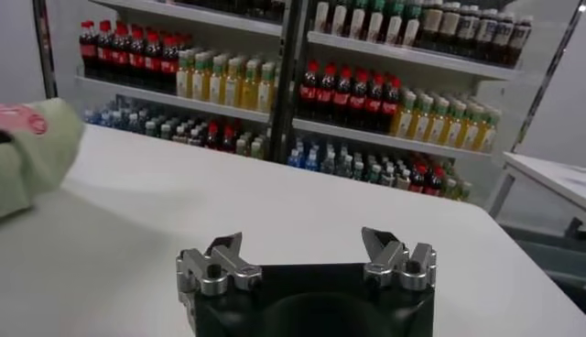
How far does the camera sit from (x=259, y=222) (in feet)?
1.467

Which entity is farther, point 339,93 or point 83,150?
point 339,93

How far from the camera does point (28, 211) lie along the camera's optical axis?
37.8 cm

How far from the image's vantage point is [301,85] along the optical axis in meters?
1.291

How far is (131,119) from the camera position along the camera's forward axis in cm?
140.5

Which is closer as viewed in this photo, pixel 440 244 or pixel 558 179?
pixel 440 244

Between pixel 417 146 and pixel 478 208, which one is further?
pixel 417 146

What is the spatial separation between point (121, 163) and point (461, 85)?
159.8cm

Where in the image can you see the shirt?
(37, 151)

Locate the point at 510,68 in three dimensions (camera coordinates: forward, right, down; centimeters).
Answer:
(122.9, 87.5, -42.4)

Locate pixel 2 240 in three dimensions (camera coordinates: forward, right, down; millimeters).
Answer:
(328, -320, 74)

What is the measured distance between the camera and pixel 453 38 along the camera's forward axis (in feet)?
3.971

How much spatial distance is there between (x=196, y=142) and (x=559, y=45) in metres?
1.468

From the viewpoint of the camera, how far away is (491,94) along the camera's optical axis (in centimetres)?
142.0

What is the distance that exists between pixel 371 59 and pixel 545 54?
0.669m

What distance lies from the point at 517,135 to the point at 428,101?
37.2 centimetres

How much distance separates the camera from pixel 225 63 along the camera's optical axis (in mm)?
1343

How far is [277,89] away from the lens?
1203 mm
